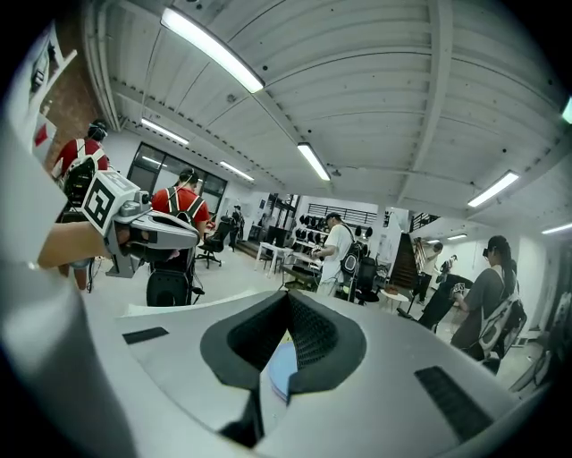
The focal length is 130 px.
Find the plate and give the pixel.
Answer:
[281,368]

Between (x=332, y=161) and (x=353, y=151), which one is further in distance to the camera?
(x=332, y=161)

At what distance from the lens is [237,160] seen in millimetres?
3408

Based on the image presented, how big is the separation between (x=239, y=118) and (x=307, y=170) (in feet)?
6.641

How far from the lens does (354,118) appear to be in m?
1.434

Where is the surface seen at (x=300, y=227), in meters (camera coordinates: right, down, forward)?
(0.404, 0.086, 3.892)

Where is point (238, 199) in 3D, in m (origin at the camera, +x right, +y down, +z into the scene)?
(-1.860, -0.982, 4.957)

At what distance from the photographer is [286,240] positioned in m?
3.495

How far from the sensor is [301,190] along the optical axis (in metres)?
4.717

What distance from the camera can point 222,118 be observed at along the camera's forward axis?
2047mm

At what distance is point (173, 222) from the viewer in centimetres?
20.1

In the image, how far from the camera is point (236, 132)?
8.110 feet

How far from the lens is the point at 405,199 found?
2903 mm

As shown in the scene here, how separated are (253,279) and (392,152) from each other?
3597mm

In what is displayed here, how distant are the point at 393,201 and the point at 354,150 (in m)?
2.090

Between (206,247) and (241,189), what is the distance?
10.029 feet

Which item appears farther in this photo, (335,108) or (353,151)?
(353,151)

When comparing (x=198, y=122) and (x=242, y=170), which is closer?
(x=198, y=122)
